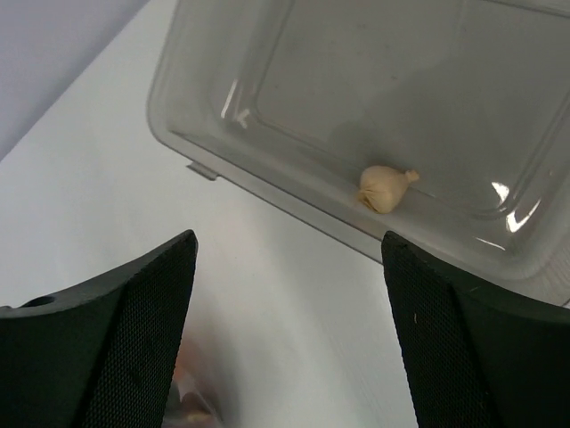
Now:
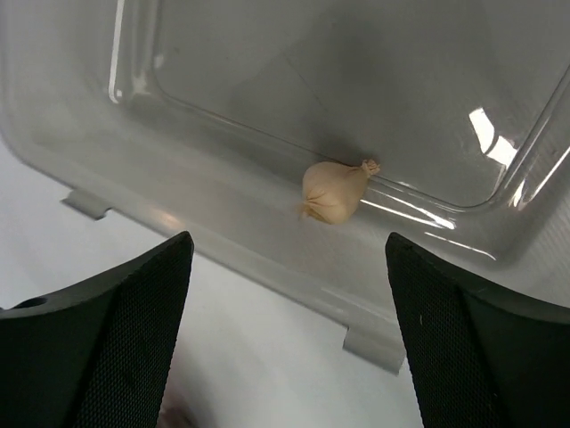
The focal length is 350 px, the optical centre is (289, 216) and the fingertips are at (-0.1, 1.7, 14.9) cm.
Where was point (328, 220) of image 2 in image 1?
[377, 209]
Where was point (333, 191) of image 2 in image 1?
[384, 182]
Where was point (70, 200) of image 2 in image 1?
[192, 166]
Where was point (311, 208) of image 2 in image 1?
[366, 196]
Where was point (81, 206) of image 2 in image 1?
[200, 171]
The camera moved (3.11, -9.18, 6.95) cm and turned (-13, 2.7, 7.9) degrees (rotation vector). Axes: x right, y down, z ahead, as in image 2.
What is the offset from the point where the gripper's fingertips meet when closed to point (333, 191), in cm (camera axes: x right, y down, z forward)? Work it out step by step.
In image 1: (384, 182)
Lens distortion: small
Without the rotation = (384, 182) rotated by (13, -2.7, -7.9) degrees = (360, 87)
Shift in y = 87 - 191 = -104 px
Pixels from centre = 87 - 216 = -129 px
Depth = (focal length * move down - pixels from centre * move ahead) / shift = (350 * (-9.18) - (-129) * 6.95) / (-104) = (-3213 - (-896.55)) / (-104) = -2316.45 / (-104) = 22.3 cm
Right of the camera = (x - centre x) * depth / focal length = (333 - 289) * 22.3 / 350 = 2.8 cm
Down from the camera = (y - centre y) * depth / focal length = (191 - 216) * 22.3 / 350 = -1.6 cm
From the fingertips = (right, down, depth) - fingertips = (2.8, -1.6, 22.3) - (-0.1, 1.7, 14.9) = (2.9, -3.3, 7.4) cm
Between the fingers? no
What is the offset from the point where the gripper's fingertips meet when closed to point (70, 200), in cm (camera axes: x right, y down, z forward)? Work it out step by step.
In image 1: (192, 166)
Lens distortion: small
Without the rotation = (192, 166) rotated by (13, -2.7, -7.9) degrees = (156, 96)
Shift in y = 96 - 200 = -104 px
Pixels from centre = 96 - 216 = -120 px
Depth = (focal length * move down - pixels from centre * move ahead) / shift = (350 * (-9.18) - (-120) * 6.95) / (-104) = (-3213 - (-834)) / (-104) = -2379 / (-104) = 22.9 cm
Right of the camera ~ -14.5 cm
Down from the camera ~ -1.1 cm
From the fingertips = (right, down, depth) - fingertips = (-14.5, -1.1, 22.9) - (-0.1, 1.7, 14.9) = (-14.4, -2.8, 8.0) cm
Between the fingers? no
